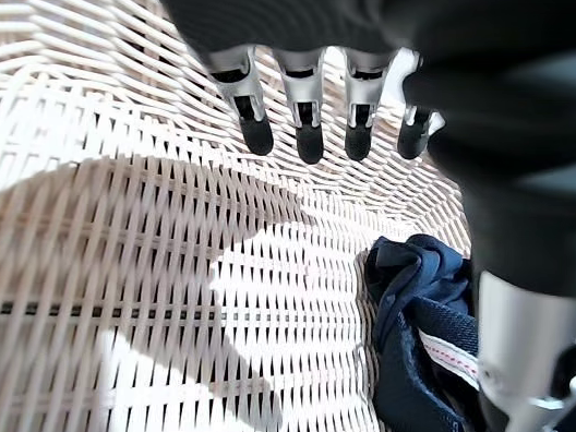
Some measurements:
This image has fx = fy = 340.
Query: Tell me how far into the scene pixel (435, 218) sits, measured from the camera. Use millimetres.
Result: 265 millimetres
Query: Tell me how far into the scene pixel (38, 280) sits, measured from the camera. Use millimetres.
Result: 106 millimetres
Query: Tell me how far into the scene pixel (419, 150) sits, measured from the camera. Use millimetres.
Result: 149 millimetres
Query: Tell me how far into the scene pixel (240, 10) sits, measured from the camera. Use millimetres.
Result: 71 millimetres
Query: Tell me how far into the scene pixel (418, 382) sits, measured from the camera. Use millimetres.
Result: 140 millimetres
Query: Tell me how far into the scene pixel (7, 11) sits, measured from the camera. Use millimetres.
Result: 117 millimetres
